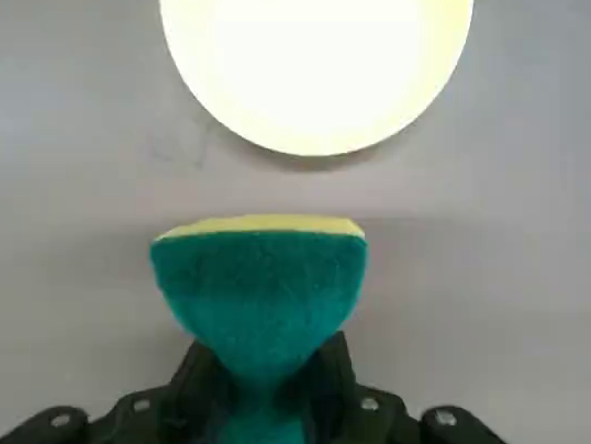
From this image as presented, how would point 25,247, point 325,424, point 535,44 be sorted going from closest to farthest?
point 325,424
point 535,44
point 25,247

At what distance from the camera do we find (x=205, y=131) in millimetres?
214

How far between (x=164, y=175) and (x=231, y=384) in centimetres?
12.8

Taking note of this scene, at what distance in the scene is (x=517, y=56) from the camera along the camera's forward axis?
203 millimetres

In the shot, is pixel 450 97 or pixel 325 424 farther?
pixel 450 97

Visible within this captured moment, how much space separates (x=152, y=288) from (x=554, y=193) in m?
0.21

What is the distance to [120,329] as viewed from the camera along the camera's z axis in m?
0.23

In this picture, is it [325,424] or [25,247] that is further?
[25,247]

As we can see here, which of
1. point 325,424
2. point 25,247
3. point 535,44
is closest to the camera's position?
point 325,424

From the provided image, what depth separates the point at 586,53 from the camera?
202 millimetres

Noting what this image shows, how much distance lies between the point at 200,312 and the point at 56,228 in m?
0.15

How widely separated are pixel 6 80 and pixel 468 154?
0.24 meters

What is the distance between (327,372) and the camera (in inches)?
4.53

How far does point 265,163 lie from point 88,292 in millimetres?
119

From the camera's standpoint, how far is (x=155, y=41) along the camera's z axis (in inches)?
8.22

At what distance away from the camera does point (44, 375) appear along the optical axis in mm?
237

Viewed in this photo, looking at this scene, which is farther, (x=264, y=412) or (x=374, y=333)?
(x=374, y=333)

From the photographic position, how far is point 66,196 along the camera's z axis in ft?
0.73

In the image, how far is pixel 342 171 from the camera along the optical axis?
0.21 meters

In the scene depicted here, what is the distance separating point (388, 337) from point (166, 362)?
12.1 centimetres

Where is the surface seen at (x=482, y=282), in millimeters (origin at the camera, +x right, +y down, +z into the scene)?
(97, 32, 220)

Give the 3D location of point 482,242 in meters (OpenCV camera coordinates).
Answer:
(0.096, 0.010, 0.217)

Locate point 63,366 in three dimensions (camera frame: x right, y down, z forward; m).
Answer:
(-0.129, 0.080, 0.236)
